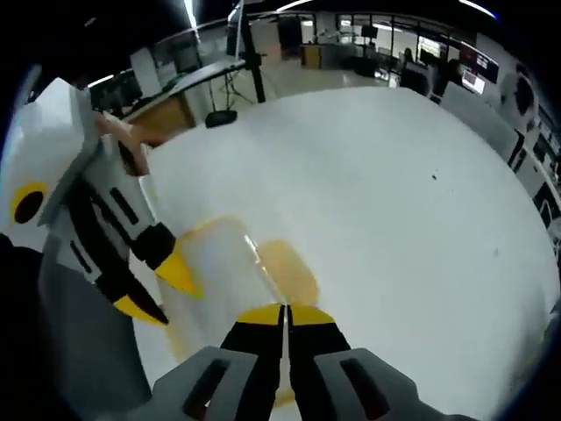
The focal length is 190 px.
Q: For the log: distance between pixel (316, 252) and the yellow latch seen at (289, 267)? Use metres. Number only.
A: 0.039
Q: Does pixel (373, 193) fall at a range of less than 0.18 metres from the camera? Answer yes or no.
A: no
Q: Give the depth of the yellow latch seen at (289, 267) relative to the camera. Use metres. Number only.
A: 0.219
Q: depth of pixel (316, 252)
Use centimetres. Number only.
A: 22.8
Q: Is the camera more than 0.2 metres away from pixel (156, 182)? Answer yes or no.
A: yes
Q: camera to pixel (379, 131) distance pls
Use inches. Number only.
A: 14.6
